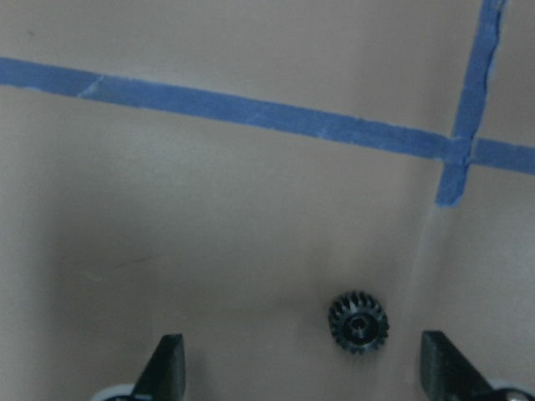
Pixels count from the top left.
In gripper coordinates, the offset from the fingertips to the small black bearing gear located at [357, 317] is 22 mm right, 14 mm up and 8 mm back.
